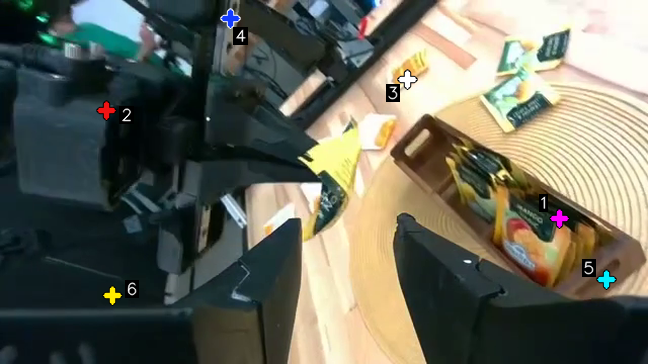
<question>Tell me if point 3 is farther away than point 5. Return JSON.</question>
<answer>{"estimate": true}</answer>
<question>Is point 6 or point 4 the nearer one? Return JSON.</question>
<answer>{"estimate": "point 4"}</answer>
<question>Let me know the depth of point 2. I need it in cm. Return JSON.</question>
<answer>{"estimate_cm": 13.1}</answer>
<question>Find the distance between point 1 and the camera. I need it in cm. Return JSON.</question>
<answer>{"estimate_cm": 24.5}</answer>
